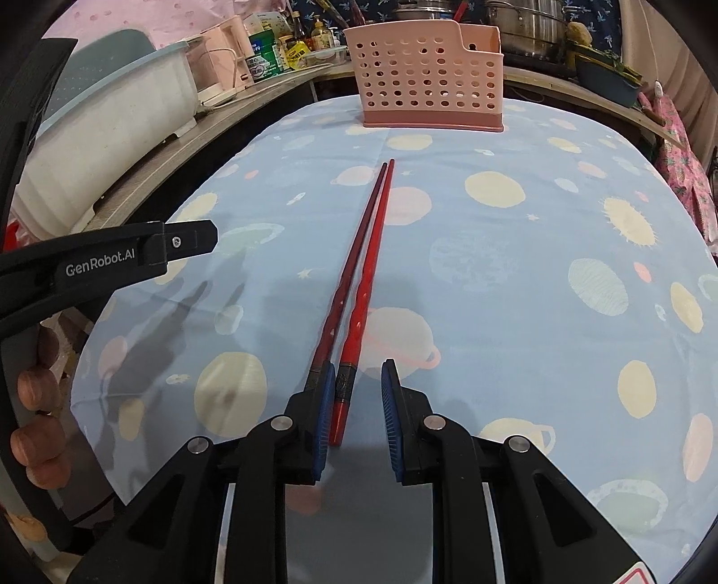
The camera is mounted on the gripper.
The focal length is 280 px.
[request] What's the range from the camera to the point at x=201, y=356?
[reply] 15.7cm.
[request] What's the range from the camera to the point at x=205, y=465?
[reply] 5.6cm.
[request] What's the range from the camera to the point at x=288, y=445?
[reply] 7.0cm.
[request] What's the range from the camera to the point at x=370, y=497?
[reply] 9.8cm.
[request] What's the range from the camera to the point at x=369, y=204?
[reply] 20.7cm.
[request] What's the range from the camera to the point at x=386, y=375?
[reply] 10.8cm.
